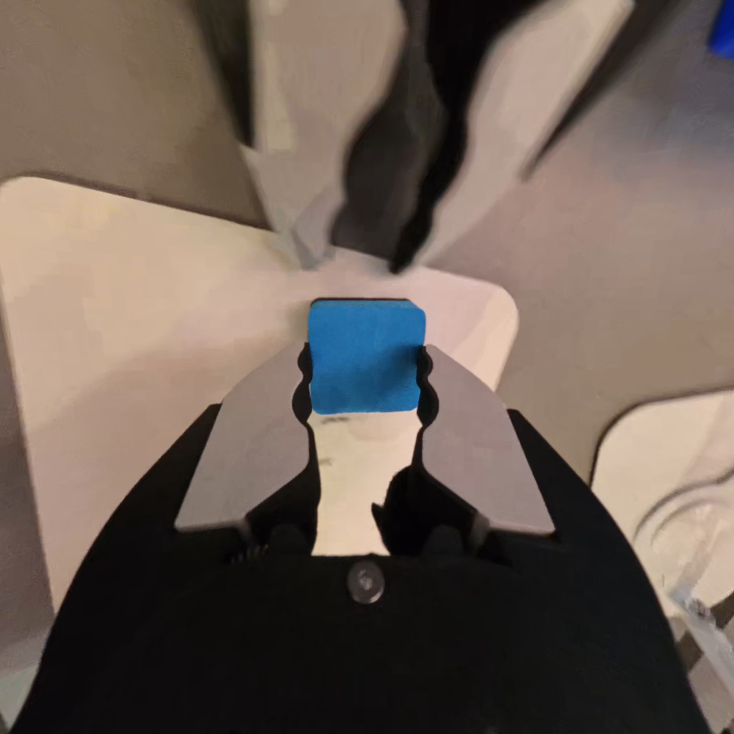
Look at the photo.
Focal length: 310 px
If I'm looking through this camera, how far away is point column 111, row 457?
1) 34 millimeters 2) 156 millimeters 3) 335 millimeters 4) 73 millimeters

2

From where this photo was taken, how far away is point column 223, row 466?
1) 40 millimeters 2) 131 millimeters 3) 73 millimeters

3

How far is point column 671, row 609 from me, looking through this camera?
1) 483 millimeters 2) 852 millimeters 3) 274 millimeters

3

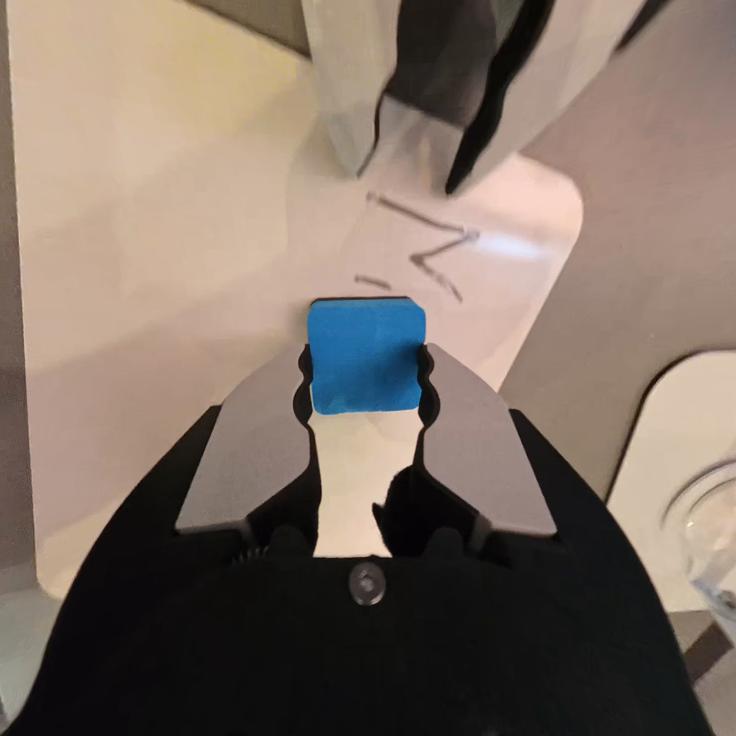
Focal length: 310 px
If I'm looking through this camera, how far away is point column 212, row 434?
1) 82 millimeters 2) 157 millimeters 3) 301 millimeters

1

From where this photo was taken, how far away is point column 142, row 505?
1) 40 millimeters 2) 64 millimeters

2

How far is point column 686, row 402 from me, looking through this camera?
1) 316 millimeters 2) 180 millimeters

2

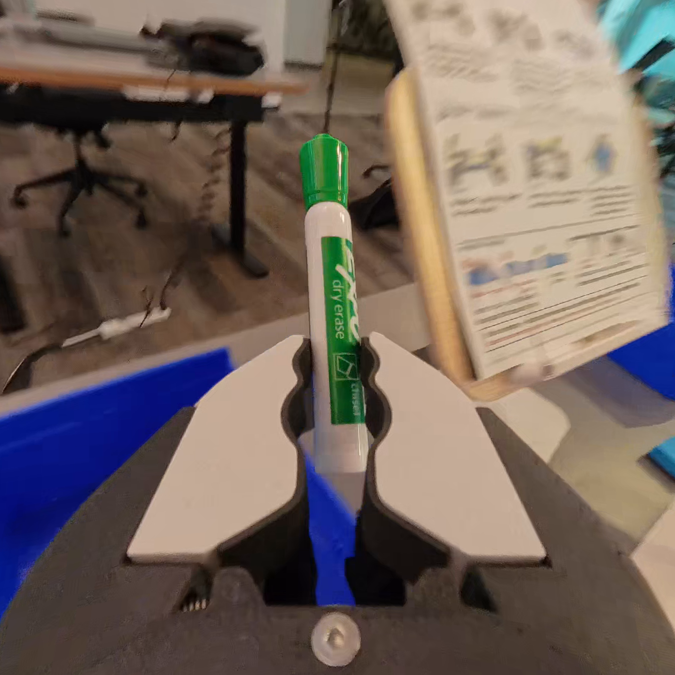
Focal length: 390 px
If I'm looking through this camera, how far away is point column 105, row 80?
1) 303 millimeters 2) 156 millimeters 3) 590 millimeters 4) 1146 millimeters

4

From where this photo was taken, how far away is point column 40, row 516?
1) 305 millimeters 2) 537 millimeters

1

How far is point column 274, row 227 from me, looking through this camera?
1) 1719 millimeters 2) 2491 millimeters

2

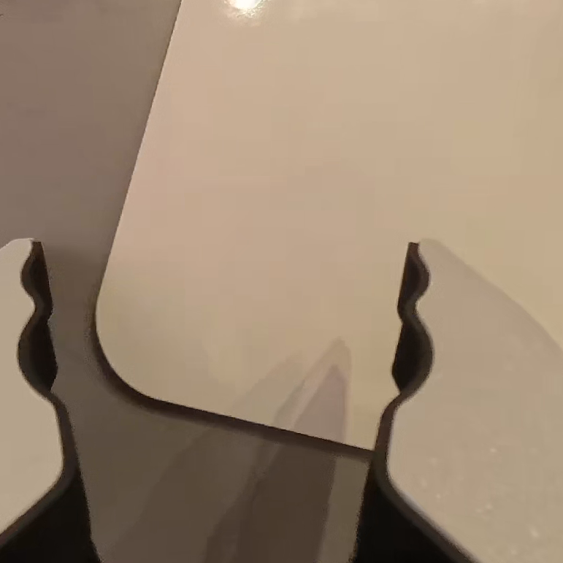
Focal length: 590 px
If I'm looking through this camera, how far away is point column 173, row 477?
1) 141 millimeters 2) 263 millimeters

1

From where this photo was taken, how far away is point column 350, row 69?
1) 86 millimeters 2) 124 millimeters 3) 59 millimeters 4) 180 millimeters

4

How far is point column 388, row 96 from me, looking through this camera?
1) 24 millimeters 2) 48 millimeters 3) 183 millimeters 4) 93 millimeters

3

